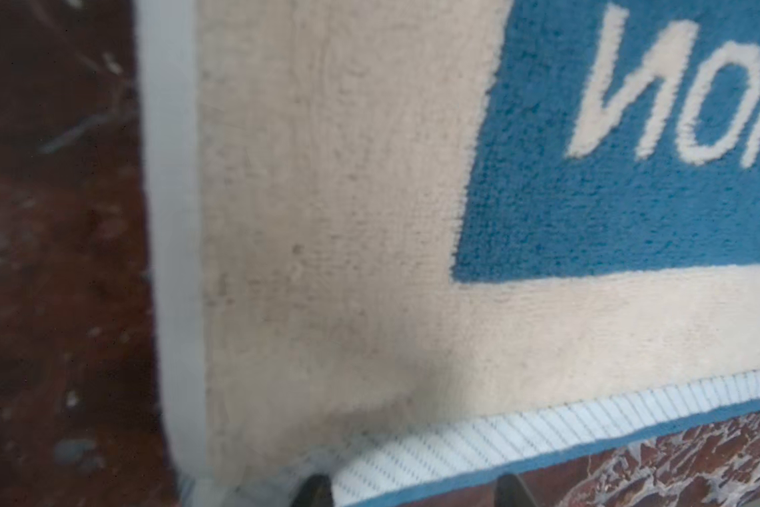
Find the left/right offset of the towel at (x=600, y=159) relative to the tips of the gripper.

Right 4.0 centimetres

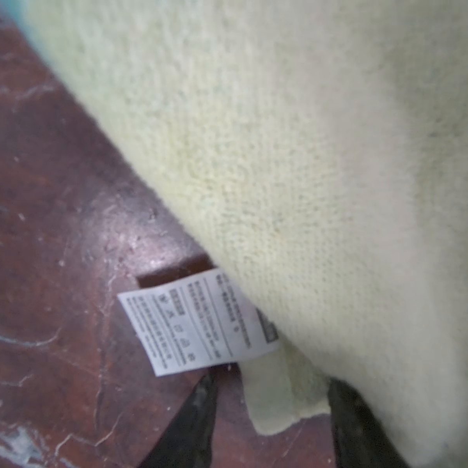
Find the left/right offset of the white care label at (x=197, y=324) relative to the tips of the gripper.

Left 2.3 centimetres

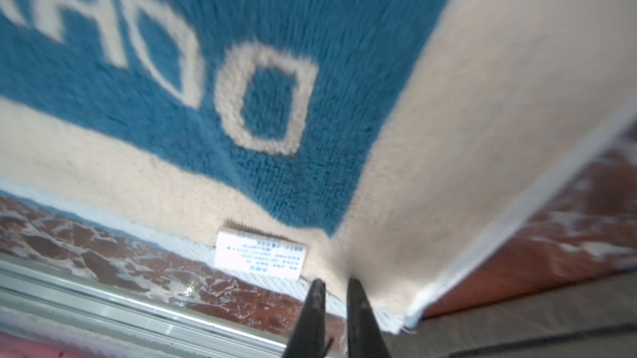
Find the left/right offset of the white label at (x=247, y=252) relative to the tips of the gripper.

Left 3.3 centimetres

